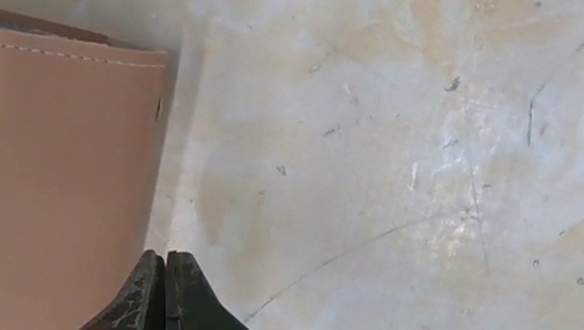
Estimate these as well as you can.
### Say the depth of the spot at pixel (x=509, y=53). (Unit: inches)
6.8

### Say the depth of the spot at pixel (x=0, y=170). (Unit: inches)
5.7

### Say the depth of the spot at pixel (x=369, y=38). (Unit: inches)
6.8

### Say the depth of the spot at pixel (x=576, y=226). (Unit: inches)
7.1

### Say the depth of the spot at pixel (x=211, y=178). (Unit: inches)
7.1

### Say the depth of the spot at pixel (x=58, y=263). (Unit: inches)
6.2

